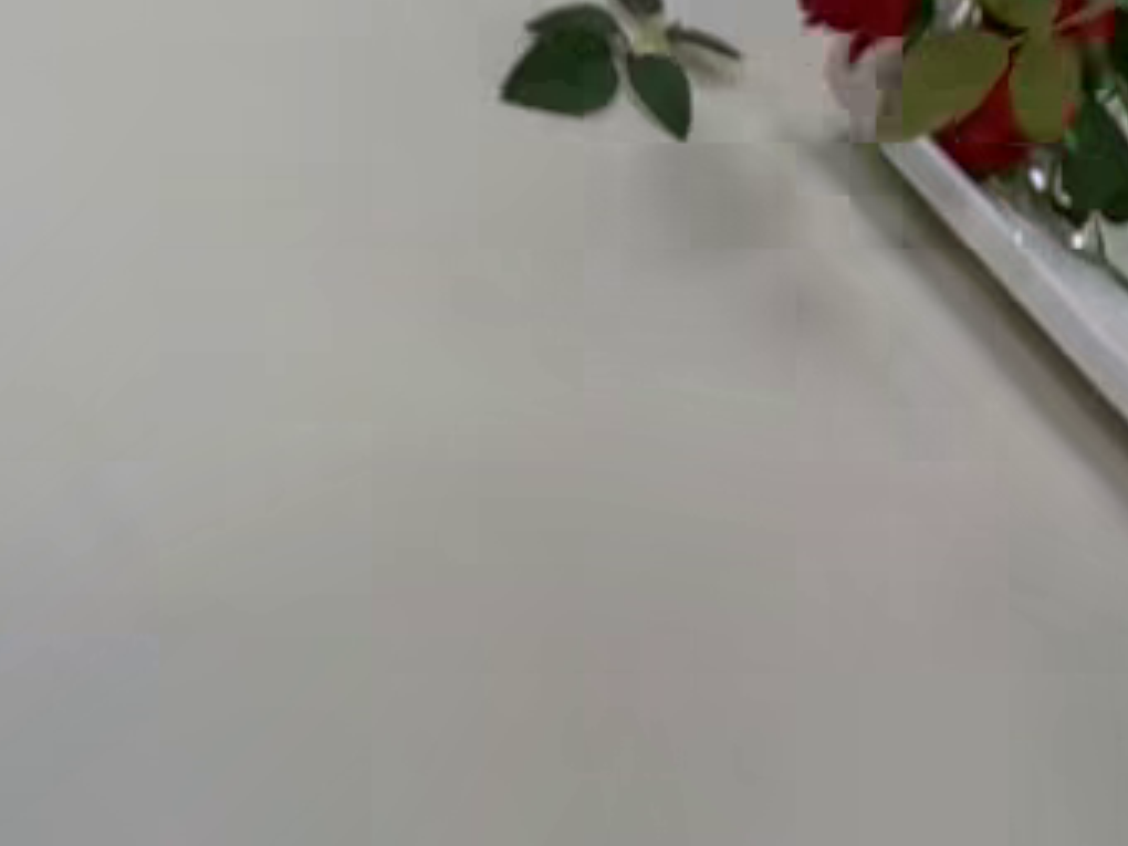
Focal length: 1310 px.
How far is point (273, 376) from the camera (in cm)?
44.9
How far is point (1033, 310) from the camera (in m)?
0.679
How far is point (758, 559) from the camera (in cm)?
51.1
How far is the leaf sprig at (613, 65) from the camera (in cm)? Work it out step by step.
Actual span ≈ 9.1 cm
Edges: (538, 13), (691, 119)
Apparent span = √((691 − 538)² + (119 − 13)²) = 186 px
Distance = focal length × actual span ÷ apparent span = 1310 × 9.1 ÷ 186 = 64.1 cm
